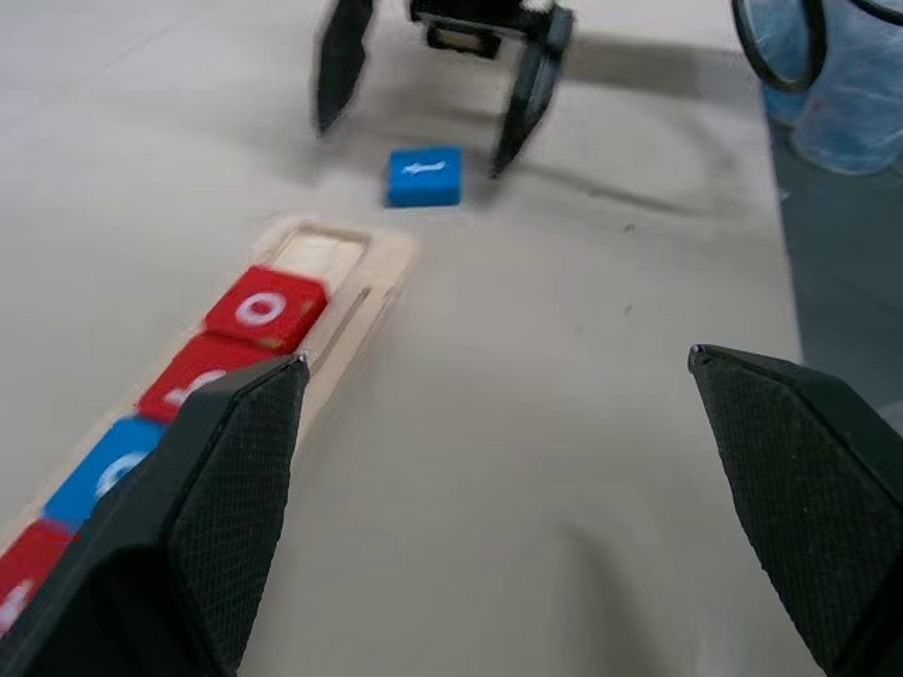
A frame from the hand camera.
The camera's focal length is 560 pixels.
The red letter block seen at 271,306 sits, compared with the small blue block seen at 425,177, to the left in the photo.
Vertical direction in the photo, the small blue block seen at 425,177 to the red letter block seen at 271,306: down.
